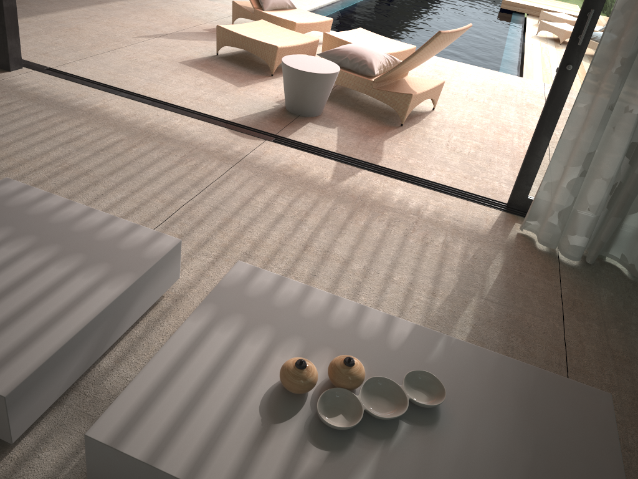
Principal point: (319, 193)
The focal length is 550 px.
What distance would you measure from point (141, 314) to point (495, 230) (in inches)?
82.7

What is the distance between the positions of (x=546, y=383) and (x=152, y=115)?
310 centimetres

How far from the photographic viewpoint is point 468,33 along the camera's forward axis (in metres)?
10.5

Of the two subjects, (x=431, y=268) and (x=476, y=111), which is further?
(x=476, y=111)

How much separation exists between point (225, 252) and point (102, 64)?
9.47 feet

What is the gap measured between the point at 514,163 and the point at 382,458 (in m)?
3.25

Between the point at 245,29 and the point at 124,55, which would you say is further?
the point at 245,29

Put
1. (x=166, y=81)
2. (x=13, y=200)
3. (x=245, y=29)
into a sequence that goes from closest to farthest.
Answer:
(x=13, y=200)
(x=166, y=81)
(x=245, y=29)

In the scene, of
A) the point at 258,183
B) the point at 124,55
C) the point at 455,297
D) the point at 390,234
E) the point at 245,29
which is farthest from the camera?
the point at 245,29

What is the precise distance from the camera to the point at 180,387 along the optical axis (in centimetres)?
164

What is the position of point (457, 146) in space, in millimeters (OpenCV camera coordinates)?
(1109, -372, 4426)

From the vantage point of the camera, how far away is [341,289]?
2561 mm

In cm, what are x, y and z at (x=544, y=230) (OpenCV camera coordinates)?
(130, 21, 316)

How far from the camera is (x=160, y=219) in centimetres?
282

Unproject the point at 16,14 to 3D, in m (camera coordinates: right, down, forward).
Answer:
(-2.26, -1.34, 4.12)

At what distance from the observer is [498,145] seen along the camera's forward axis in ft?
15.1

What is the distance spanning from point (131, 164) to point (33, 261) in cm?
133

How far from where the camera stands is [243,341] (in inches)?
72.3

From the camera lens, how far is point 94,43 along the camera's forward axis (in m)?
5.23

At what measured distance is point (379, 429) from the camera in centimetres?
162

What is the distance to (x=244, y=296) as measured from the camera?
6.67ft

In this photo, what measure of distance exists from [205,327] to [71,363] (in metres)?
0.43

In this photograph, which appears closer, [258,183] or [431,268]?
[431,268]
